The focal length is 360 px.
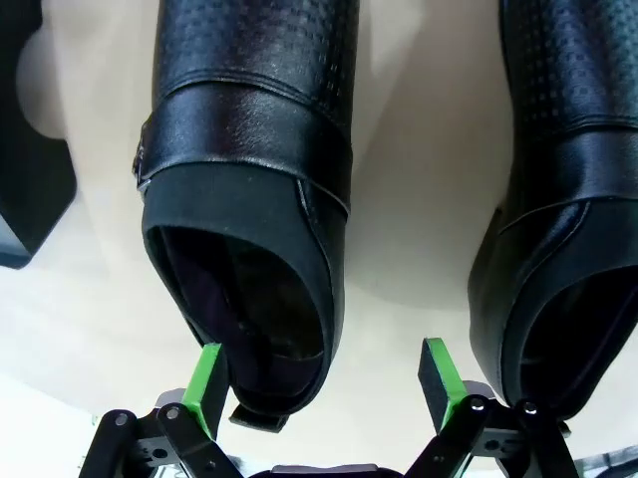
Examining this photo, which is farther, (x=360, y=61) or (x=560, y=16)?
(x=360, y=61)

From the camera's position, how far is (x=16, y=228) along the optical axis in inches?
6.25

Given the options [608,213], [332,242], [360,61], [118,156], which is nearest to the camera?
[608,213]

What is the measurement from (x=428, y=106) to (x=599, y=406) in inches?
14.34

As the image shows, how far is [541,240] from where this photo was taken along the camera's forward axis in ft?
0.327

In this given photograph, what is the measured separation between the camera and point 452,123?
16.0 cm

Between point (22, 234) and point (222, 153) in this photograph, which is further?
point (22, 234)

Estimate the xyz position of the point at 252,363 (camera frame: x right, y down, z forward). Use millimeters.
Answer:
(-32, 57, 166)

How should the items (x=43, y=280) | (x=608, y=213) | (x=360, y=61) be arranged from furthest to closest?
1. (x=43, y=280)
2. (x=360, y=61)
3. (x=608, y=213)

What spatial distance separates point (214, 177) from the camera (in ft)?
0.334

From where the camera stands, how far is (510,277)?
0.116m

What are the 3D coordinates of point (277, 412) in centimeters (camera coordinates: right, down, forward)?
(-2.0, 7.9, 15.8)

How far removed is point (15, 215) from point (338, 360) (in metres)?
0.245

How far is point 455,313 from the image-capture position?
0.224 meters

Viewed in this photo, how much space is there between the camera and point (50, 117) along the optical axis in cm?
18.0

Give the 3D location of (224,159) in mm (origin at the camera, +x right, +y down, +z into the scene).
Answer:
(-28, -25, 102)

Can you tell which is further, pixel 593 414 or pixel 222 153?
pixel 593 414

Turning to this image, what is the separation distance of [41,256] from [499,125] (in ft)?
1.185

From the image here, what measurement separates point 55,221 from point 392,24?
0.747 ft

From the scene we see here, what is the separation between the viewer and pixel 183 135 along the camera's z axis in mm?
103

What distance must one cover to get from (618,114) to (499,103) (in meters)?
0.076

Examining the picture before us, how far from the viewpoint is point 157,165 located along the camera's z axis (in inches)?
4.20

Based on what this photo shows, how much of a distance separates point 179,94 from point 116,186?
0.435 feet
